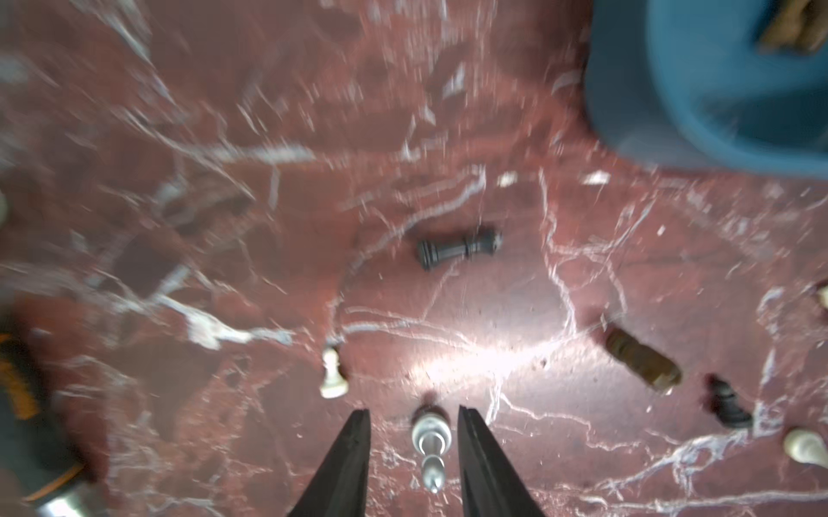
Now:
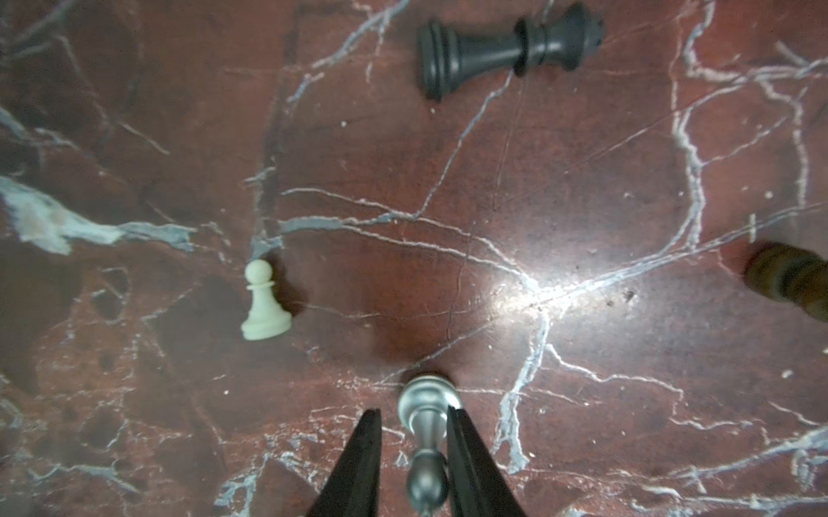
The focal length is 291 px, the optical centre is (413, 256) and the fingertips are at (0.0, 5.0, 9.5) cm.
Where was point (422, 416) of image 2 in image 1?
[427, 438]
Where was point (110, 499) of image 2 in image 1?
out of view
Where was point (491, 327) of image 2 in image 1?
[466, 385]
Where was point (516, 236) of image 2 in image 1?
[475, 331]
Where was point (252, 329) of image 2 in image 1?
[324, 391]
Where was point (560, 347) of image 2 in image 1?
[509, 396]
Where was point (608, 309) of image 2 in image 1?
[533, 372]
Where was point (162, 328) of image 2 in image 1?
[265, 393]
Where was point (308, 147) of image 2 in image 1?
[362, 288]
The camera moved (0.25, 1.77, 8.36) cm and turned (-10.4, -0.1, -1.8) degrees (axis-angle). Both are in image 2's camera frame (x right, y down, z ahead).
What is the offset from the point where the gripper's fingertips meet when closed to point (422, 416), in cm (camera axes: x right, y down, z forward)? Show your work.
In image 1: (427, 438)
Lens distortion: small, but non-square pixels can throw off triangulation
Depth by eye: about 10.4 cm
Right of the camera: about 0.3 cm
Down from the camera: about 5.4 cm
Offset = (right, down, depth) - fingertips = (0.3, 5.4, 10.4) - (0.0, 5.0, 9.5) = (0.3, 0.4, 0.9) cm
Between the fingers? maybe
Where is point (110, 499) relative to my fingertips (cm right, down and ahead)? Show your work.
In image 1: out of view, so can't triangulate
Depth by eye: about 14.5 cm
Right of the camera: about -15.2 cm
Down from the camera: about 11.4 cm
Offset = (right, down, depth) - fingertips = (-15.2, 11.4, 14.5) - (0.0, 5.0, 9.5) = (-15.2, 6.4, 5.0) cm
Between the fingers? no
